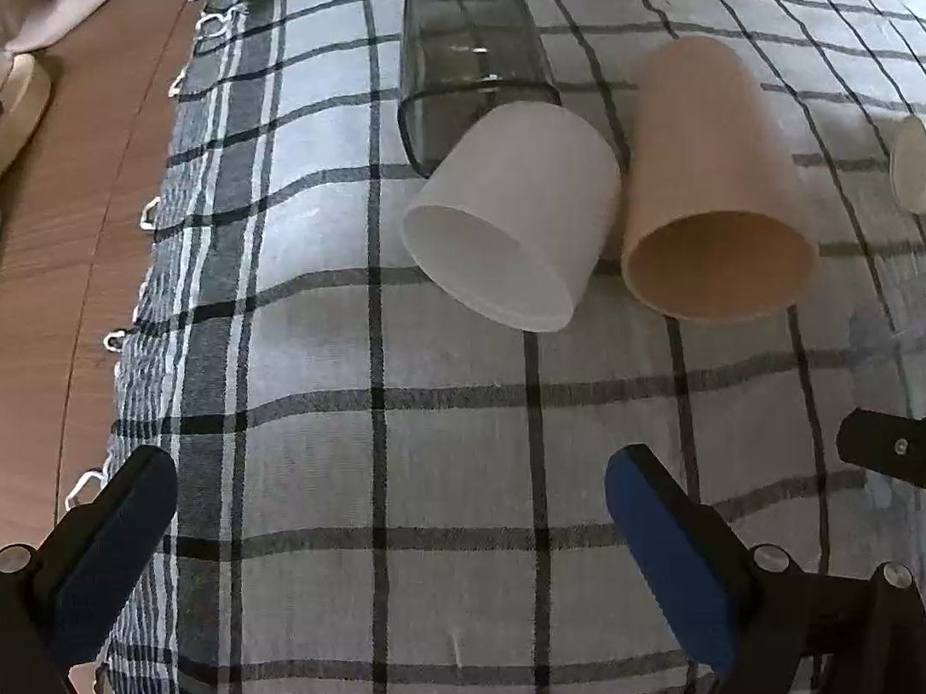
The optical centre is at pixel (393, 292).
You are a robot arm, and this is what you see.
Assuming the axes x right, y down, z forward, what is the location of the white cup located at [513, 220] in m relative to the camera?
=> 0.035, -0.023, 0.147
